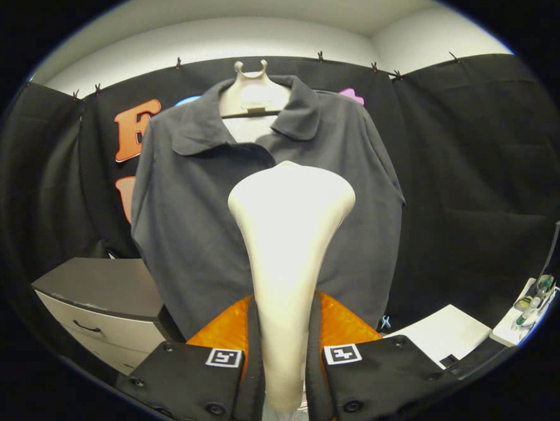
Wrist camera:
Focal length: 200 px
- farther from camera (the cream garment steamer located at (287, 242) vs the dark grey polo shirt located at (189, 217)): The dark grey polo shirt
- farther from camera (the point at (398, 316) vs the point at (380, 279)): The point at (398, 316)
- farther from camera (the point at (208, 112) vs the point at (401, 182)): The point at (401, 182)
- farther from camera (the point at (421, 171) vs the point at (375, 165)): The point at (421, 171)
